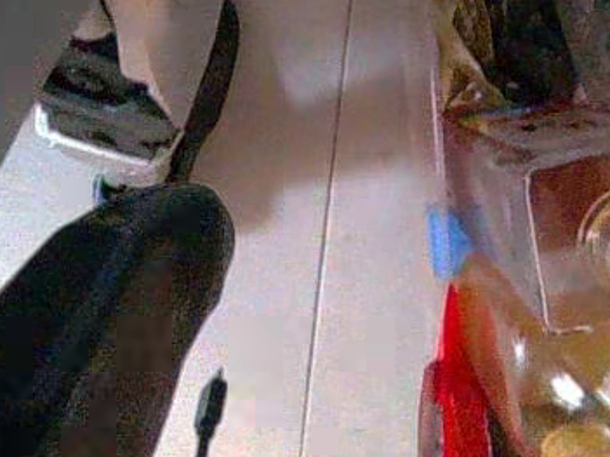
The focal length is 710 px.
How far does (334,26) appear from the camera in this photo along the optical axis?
0.595m

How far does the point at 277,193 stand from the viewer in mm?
628

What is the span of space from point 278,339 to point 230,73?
23.9 centimetres

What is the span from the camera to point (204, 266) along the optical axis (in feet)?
0.312

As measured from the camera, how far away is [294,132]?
2.024ft

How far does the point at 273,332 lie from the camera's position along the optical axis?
0.650 metres

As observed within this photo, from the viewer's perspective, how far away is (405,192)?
62.2 cm

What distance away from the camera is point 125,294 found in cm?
7.3

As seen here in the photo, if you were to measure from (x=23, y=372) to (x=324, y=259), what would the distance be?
0.573 metres

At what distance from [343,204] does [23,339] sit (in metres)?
0.563

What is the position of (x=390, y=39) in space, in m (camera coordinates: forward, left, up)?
(0.594, -0.074, 0.164)

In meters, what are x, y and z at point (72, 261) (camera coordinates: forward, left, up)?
(0.076, 0.024, -0.003)

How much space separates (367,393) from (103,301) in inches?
23.97

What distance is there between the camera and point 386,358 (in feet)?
2.134

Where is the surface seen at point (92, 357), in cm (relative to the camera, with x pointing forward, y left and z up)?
(6.7, 1.9, -1.1)

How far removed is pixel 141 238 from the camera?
0.079m

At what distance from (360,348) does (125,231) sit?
58.4 cm
